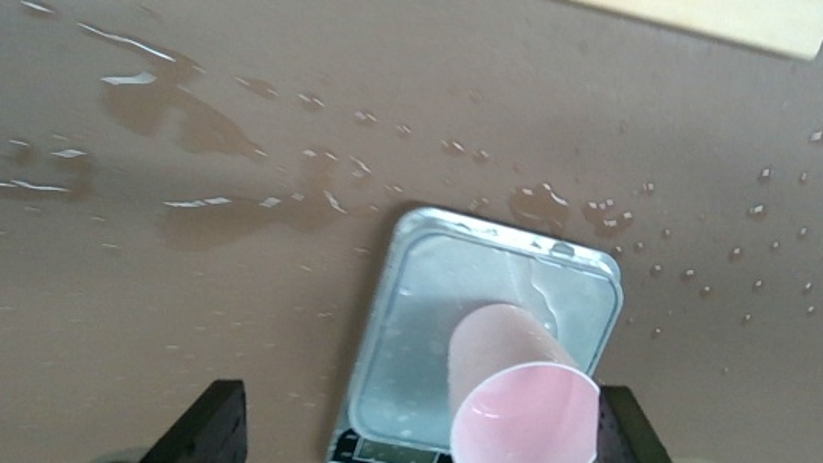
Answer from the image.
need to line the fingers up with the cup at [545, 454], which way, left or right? Right.
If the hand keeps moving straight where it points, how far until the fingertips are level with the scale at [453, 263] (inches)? Around 7 in.
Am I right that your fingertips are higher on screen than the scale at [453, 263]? No.
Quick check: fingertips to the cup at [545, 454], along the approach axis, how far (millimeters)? Around 128 mm.
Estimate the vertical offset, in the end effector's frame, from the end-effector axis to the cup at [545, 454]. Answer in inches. 3 in down.
